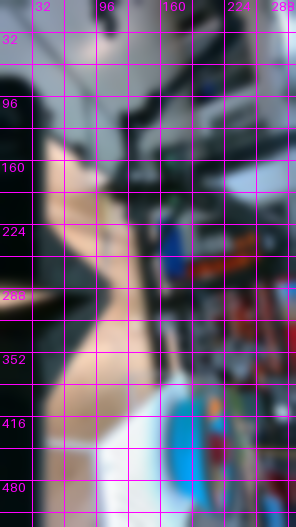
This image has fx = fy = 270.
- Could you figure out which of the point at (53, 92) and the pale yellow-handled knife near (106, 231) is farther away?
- the point at (53, 92)
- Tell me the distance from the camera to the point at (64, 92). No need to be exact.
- around 2076 mm
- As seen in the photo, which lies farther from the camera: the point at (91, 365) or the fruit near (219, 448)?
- the point at (91, 365)
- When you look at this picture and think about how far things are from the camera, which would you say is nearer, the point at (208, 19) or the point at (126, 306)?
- the point at (126, 306)
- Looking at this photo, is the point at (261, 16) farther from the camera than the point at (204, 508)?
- yes
